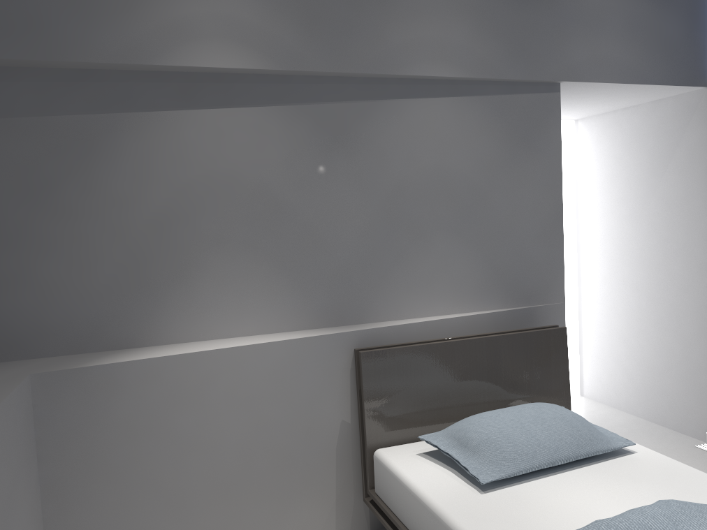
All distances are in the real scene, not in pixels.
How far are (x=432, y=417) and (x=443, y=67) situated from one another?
5.12 ft

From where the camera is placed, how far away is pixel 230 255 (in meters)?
2.60

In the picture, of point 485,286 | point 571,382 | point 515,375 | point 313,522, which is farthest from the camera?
point 571,382

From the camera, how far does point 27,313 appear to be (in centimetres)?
236

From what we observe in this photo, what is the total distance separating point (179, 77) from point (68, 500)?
5.39 ft

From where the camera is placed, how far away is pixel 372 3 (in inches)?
105

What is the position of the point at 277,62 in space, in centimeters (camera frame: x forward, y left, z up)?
(254, 31, 83)

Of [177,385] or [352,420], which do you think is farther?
[352,420]

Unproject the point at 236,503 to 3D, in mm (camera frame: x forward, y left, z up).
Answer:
(2457, 465, -946)

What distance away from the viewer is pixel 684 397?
12.1ft

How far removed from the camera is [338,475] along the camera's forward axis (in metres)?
2.65

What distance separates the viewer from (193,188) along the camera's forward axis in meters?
2.53

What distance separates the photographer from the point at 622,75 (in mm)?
3174

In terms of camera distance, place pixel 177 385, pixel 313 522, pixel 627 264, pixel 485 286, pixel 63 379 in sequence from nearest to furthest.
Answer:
1. pixel 63 379
2. pixel 177 385
3. pixel 313 522
4. pixel 485 286
5. pixel 627 264

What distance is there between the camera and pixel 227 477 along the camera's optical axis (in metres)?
2.44

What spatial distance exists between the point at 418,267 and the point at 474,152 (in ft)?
2.01

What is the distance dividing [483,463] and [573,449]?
0.36 m

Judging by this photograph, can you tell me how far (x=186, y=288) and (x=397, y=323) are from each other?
927 mm

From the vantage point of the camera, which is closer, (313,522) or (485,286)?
(313,522)

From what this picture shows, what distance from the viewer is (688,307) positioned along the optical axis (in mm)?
3605

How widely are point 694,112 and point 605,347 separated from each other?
164 centimetres

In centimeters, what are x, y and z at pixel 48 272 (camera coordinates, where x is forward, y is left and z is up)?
(237, 117, -3)
